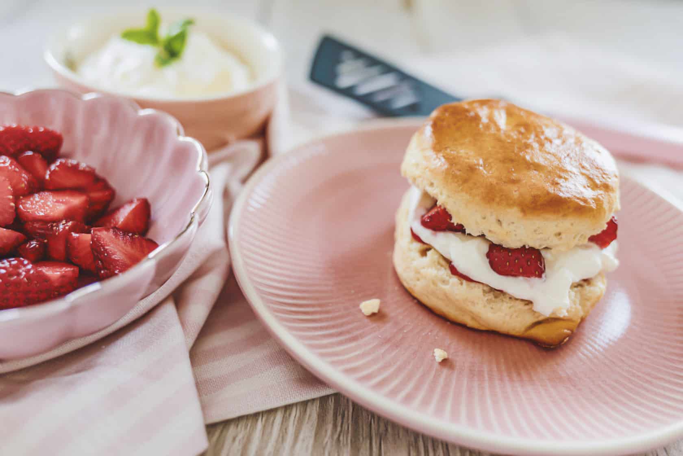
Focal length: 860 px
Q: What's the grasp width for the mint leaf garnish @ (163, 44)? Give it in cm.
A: About 2.5 centimeters across.
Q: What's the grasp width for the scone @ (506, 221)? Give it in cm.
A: About 7.3 centimeters across.
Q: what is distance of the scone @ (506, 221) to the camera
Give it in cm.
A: Looks like 25.1 centimeters.
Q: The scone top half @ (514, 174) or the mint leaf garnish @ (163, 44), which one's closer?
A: The nearer one is the scone top half.
